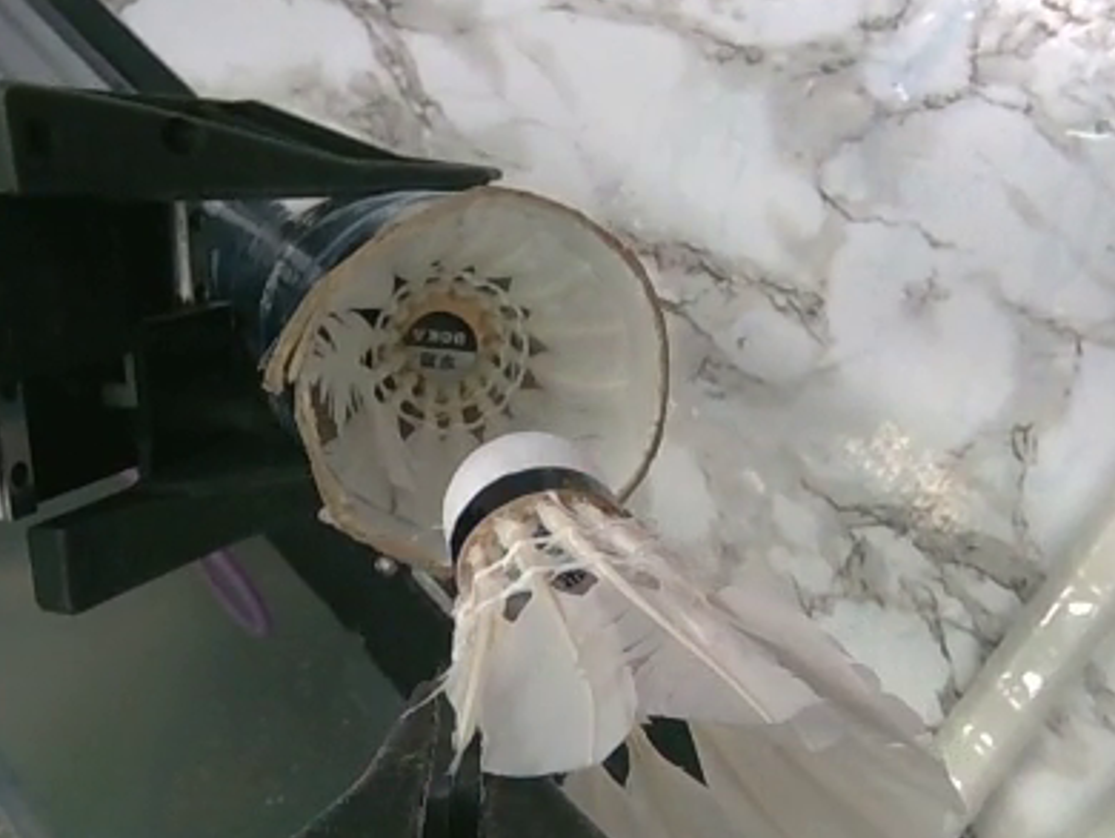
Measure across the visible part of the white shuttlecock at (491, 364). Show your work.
Physical size ≈ 6.7 cm
Edge pixels: (307, 451), (649, 291)
Size in pixels = √((649 - 307)² + (451 - 291)²) = 378 px
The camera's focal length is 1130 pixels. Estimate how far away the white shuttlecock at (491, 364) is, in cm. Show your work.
Distance = focal length × physical size / size in pixels = 1130 × 6.7 / 378 = 20.0 cm
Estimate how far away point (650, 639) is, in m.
0.13
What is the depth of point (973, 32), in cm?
36.9
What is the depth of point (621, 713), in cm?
12.2
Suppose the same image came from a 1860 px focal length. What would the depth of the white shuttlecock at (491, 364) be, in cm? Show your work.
Distance = focal length × physical size / size in pixels = 1860 × 6.7 / 378 = 33.0 cm
